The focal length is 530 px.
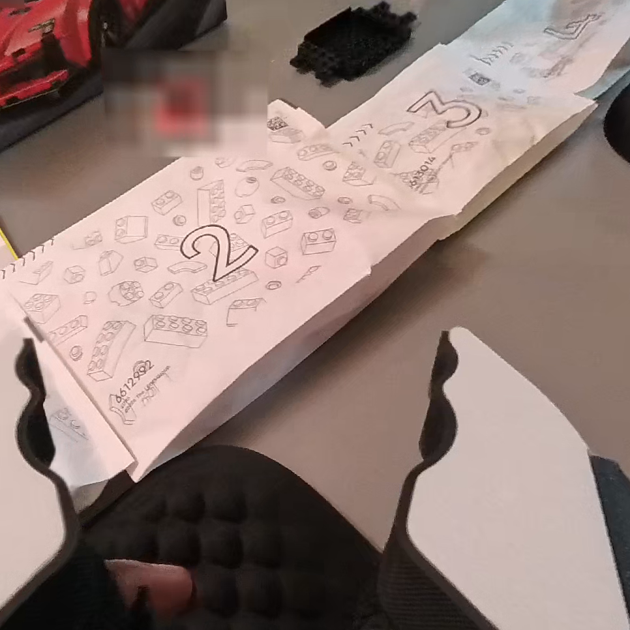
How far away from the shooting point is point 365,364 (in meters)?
0.250

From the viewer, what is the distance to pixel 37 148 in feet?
1.107

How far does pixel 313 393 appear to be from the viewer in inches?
9.45

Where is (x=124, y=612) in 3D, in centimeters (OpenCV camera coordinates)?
(-6.7, 10.5, 16.6)

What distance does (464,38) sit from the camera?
0.402m

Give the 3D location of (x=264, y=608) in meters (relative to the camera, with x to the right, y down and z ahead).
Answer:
(-0.019, 0.102, 0.171)

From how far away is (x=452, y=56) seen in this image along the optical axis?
37.6cm

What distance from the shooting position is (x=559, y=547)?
74 mm

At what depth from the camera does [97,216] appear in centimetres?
27.2

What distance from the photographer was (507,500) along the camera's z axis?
80 millimetres

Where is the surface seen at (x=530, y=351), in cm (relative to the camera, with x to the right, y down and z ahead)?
(9.4, 2.0, 25.6)

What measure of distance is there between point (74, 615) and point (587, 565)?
6.9 cm

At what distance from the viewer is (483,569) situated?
2.72 inches
